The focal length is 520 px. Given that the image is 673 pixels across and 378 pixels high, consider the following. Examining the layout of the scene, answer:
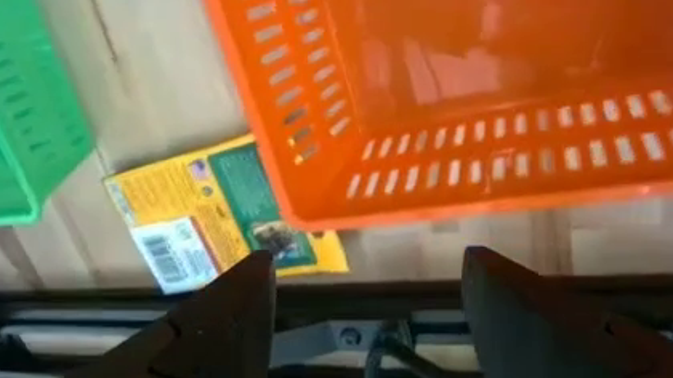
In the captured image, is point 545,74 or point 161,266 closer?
point 545,74

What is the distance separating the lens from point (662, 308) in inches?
7.29

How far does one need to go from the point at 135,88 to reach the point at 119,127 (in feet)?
0.08

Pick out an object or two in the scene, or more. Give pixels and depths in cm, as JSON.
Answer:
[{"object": "red tray", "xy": [542, 48], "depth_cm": 17.8}, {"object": "yellow box", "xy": [220, 209], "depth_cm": 24.6}]

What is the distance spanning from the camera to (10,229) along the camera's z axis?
0.32m

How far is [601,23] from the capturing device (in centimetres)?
16.9

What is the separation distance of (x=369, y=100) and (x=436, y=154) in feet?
0.13

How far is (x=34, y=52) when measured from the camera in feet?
0.75

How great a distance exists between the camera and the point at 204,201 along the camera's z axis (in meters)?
0.25

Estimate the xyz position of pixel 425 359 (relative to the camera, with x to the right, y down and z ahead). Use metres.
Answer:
(0.039, 0.075, 0.230)

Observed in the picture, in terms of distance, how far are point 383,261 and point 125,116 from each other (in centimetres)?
14.2

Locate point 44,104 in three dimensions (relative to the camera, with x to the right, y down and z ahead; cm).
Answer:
(-13.0, -3.7, 23.0)

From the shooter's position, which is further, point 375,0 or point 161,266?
point 161,266

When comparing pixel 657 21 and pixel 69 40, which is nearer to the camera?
pixel 657 21

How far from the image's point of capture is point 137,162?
10.32 inches

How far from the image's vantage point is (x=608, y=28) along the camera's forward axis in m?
0.17

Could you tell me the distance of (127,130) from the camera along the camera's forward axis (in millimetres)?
255

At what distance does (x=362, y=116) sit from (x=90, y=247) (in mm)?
190
